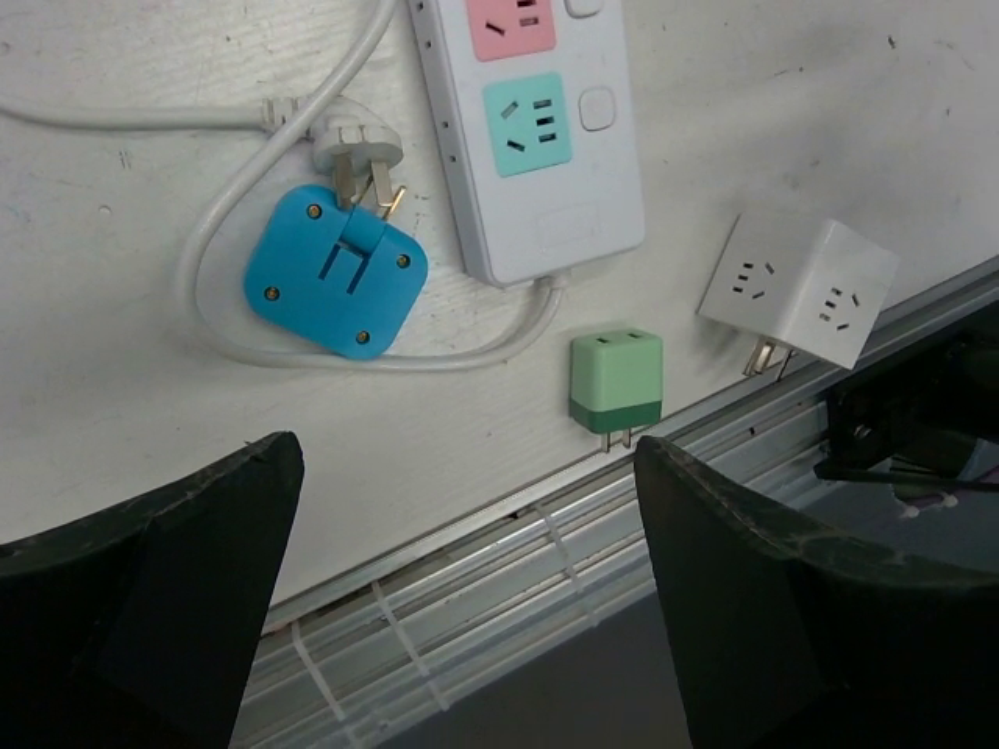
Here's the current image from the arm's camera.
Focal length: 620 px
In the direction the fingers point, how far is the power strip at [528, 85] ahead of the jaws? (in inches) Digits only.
6.1

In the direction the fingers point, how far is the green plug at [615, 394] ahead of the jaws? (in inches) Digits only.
4.0

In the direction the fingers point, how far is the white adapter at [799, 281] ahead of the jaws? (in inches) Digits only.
5.1

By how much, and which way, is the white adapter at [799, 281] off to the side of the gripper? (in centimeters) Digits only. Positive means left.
-14.7

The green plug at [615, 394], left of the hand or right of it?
right

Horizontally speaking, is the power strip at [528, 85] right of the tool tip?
Yes

